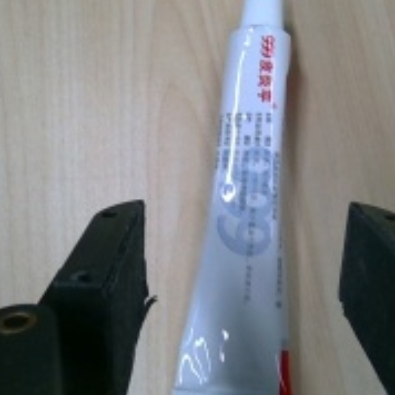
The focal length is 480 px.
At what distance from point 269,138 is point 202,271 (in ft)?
0.14

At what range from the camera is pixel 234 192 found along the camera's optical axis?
5.55 inches

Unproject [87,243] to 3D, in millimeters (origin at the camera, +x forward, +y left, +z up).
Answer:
(84, 19, -8)

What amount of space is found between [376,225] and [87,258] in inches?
2.03

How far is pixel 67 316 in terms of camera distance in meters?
0.07

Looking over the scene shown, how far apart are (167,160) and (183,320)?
5.4cm

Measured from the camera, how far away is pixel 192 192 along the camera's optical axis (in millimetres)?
162

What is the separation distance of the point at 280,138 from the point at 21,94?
0.332 ft

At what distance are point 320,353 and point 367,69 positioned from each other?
0.10 meters

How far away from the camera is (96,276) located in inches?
2.89

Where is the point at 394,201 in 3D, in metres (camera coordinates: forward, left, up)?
(0.153, -0.062, -0.001)

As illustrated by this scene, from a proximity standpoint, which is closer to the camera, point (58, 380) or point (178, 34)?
point (58, 380)

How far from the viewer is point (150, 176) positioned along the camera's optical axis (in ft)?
0.54

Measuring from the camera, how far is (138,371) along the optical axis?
0.15 meters

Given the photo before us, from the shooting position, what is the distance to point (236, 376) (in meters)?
0.13

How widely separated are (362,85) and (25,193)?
0.12 m

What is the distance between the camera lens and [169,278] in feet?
0.51

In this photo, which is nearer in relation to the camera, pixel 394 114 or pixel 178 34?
pixel 394 114

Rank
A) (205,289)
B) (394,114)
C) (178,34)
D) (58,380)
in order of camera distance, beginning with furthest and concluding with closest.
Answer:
1. (178,34)
2. (394,114)
3. (205,289)
4. (58,380)

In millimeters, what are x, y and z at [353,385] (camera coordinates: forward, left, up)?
(139, -45, -54)

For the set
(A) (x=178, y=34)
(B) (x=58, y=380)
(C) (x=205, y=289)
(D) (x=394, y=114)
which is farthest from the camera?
(A) (x=178, y=34)

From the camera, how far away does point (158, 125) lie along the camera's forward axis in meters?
0.17

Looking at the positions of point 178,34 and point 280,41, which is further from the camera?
point 178,34
